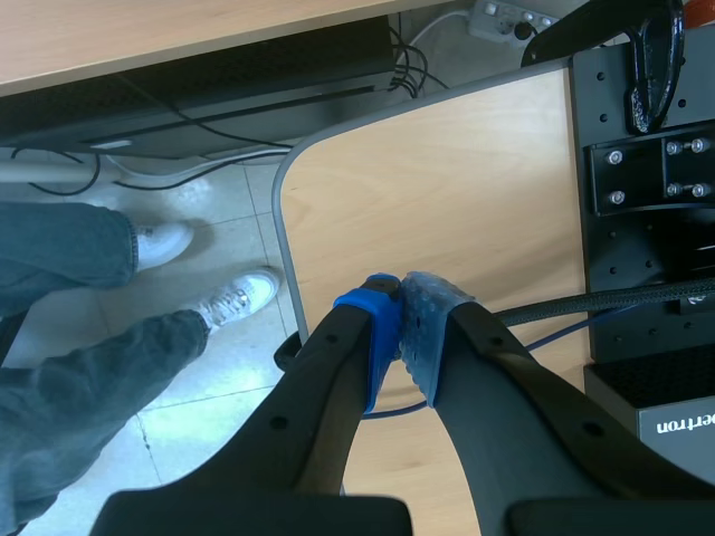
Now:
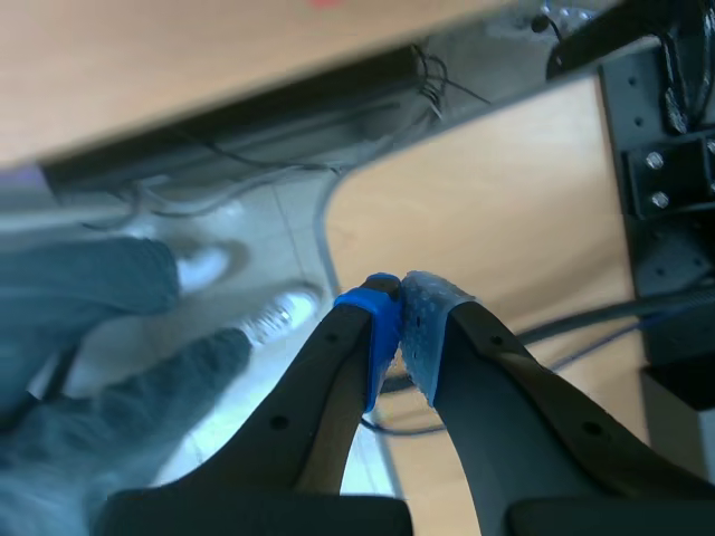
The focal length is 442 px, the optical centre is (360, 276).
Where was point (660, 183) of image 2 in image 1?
[619, 182]
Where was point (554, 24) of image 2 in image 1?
[536, 30]
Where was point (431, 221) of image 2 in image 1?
[391, 200]
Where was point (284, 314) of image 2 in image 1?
[243, 297]
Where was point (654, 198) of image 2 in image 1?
[612, 196]
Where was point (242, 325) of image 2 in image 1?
[200, 307]
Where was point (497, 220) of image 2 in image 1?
[457, 205]
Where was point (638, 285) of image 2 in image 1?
[590, 282]
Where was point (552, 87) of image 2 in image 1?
[523, 73]
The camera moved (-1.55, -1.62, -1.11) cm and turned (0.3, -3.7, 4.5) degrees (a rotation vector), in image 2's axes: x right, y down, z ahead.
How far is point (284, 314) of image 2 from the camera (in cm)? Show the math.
In image 1: (243, 297)
Lens distortion: small
With the camera's turn undone = (243, 297) rotated by (-0.3, 3.7, -4.5) degrees = (275, 307)
Parallax in x = 275 - 284 = -9 px, too small to triangulate
Estimated depth ≈ 104.3 cm
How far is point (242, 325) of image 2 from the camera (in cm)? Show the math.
In image 1: (200, 307)
Lens distortion: small
With the camera's turn undone = (200, 307) rotated by (-0.3, 3.7, -4.5) degrees = (234, 320)
Parallax in x = 234 - 242 = -8 px, too small to triangulate
Estimated depth ≈ 104.8 cm
